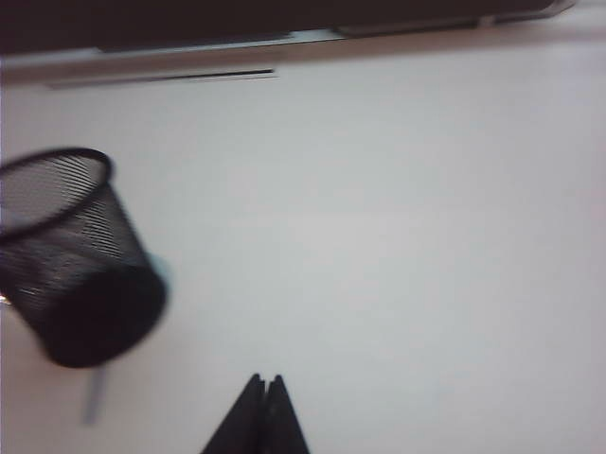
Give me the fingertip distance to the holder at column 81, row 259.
177 mm
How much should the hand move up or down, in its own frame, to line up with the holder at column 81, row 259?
down: 55 mm
